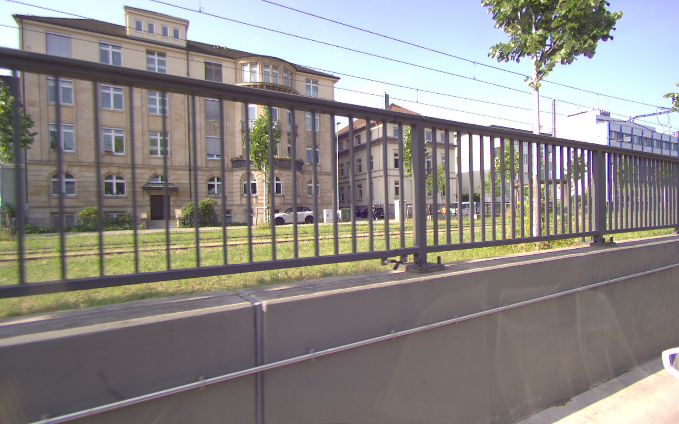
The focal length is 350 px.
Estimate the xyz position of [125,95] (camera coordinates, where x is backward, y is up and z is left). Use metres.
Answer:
(-1.53, 0.50, 0.95)

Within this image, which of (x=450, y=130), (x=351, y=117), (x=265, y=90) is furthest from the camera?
(x=450, y=130)

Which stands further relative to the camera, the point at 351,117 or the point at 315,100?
the point at 351,117

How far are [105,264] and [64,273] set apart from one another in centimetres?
81

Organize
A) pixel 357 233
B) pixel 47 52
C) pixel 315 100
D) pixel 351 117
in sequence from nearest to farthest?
pixel 47 52
pixel 315 100
pixel 351 117
pixel 357 233

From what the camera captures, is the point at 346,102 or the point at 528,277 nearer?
the point at 346,102

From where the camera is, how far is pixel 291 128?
1895 millimetres

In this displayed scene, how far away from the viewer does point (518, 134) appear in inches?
114

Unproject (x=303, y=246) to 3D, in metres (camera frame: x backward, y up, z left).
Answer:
(-6.94, -0.61, 0.76)

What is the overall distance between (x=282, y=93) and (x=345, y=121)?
0.45 metres

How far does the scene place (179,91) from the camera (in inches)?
62.8

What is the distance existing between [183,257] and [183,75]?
177 inches

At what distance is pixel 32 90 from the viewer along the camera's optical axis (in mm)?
1274

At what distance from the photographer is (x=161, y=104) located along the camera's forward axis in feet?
5.13

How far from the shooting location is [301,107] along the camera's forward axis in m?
1.92

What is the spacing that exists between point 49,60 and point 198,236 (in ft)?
34.4

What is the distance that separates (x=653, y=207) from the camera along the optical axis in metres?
4.48

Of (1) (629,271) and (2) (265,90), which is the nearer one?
(2) (265,90)

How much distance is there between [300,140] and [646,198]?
1452 inches

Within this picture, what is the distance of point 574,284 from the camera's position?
2939 millimetres

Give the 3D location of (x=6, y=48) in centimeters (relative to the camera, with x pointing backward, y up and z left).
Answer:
(-122, 56, 117)

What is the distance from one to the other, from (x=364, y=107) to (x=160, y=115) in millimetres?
1117

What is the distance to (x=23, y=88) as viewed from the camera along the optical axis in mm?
1202
